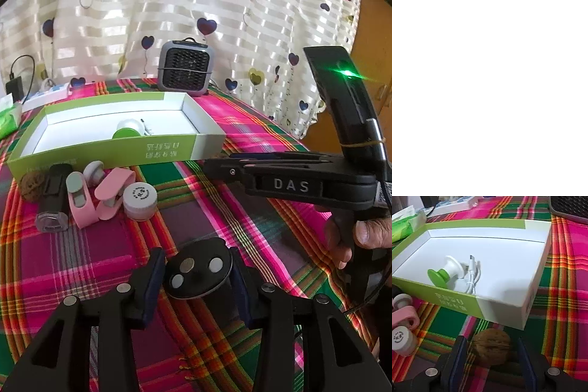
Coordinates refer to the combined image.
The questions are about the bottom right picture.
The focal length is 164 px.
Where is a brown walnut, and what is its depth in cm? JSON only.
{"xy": [491, 348], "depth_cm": 11.3}
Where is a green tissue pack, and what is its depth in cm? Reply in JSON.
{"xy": [401, 227], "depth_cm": 35.2}
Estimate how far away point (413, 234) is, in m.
0.27
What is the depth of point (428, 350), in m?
0.14
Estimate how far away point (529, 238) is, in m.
0.23
